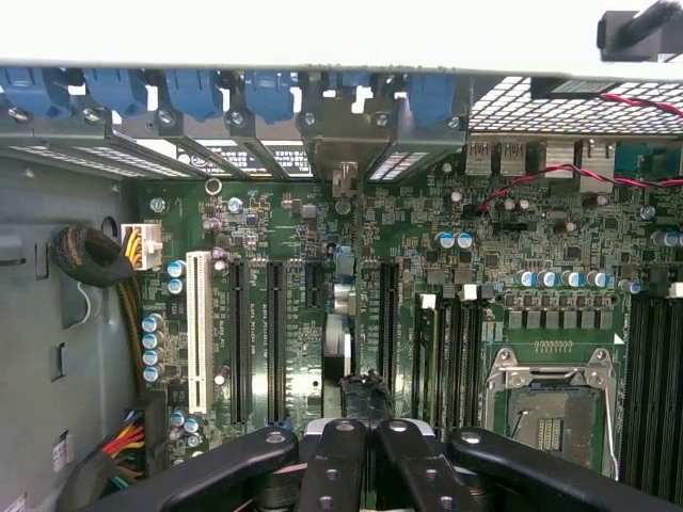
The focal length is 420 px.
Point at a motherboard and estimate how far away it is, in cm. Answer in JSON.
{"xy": [485, 306], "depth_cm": 23.4}
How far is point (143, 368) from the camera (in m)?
0.228
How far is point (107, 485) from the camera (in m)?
0.189
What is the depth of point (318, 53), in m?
0.078
